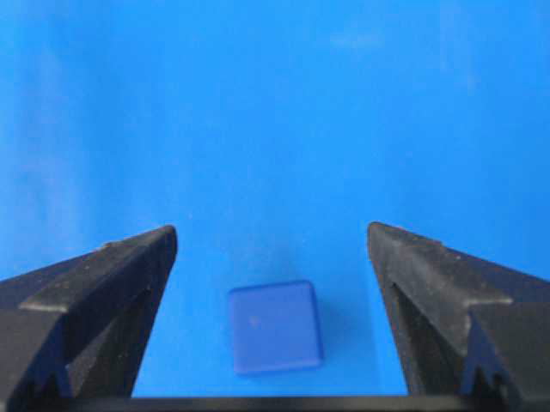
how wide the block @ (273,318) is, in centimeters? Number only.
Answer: 3.9
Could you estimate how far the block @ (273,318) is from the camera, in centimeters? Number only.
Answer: 25.4
